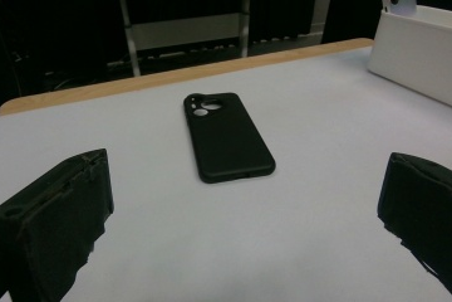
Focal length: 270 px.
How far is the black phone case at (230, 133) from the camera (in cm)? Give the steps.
Physical size ≈ 7.6 cm
Endpoints: (192, 143), (256, 128)
Apparent size = sqrt((256 - 192)^2 + (143 - 128)^2) = 66 px
Depth = focal length * physical size / apparent size = 270 * 7.6 / 66 = 31.1 cm
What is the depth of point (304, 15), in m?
2.489
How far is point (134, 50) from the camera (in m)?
1.607
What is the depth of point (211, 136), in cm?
30.5
